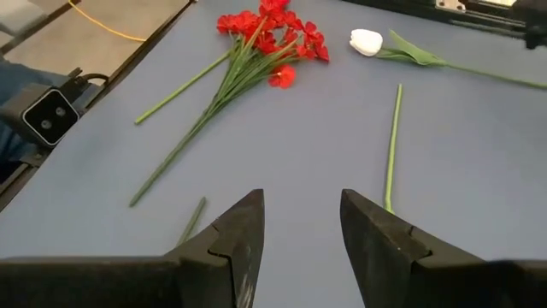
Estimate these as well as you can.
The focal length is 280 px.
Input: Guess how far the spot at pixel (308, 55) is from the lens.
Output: around 38.3 cm
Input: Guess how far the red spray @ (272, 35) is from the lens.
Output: around 37.8 cm
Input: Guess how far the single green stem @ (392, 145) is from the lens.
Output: around 31.2 cm
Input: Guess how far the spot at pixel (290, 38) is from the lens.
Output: around 39.5 cm
